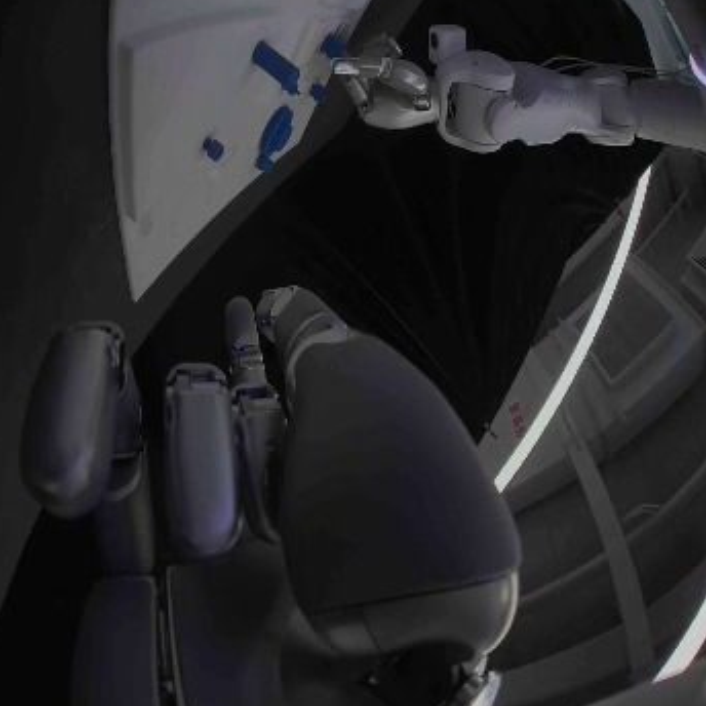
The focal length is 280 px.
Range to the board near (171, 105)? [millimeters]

That's 109 mm.

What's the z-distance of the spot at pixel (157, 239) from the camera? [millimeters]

It's 196 mm away.

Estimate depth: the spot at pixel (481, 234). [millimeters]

Around 944 mm.

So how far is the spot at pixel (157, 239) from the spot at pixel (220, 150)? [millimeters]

Estimated: 87 mm.

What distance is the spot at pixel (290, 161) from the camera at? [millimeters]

The spot at pixel (290, 161) sits about 496 mm away.

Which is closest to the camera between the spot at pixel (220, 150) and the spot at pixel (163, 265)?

The spot at pixel (220, 150) is nearer the lens.

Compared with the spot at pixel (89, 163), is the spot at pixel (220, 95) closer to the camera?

No

